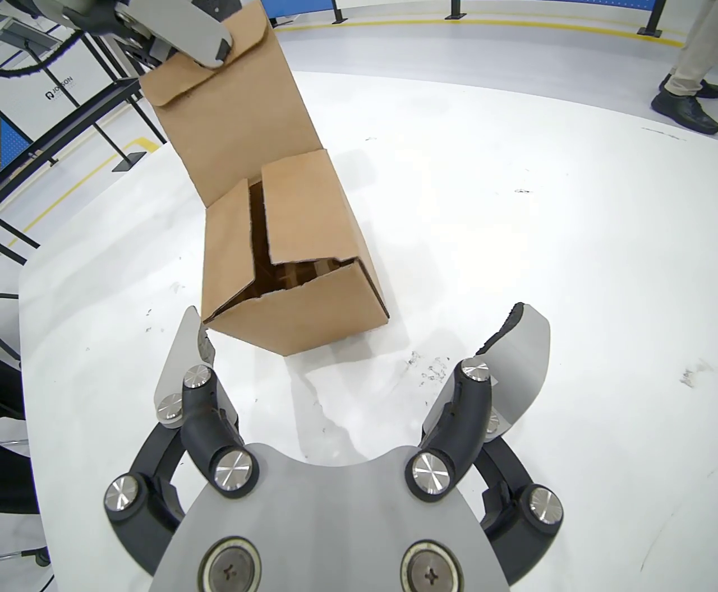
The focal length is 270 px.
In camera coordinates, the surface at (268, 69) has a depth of 13.4 cm.
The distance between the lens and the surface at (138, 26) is 13.3 cm.
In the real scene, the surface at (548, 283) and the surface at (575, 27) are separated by 263.3 cm, point to point.
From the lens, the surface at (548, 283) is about 16.7 cm away.
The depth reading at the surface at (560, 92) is 123.5 cm.
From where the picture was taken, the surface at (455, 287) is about 18.5 cm away.
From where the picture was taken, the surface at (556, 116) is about 24.5 cm away.
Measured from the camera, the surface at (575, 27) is 153.6 cm away.
